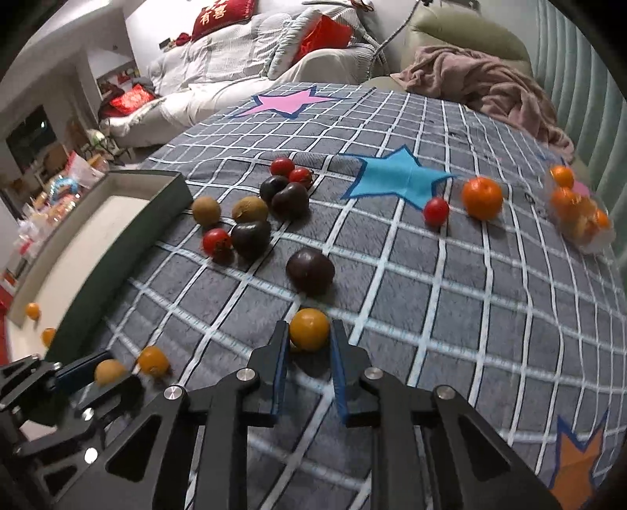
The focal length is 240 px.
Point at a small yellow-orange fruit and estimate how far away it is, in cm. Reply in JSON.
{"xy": [309, 328], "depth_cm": 11.2}
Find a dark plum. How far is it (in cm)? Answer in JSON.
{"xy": [309, 270], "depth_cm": 13.7}
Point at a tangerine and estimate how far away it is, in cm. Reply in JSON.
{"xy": [481, 197], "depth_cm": 15.3}
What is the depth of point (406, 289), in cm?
14.2
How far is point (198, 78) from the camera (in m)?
1.41
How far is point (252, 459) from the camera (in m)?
0.09
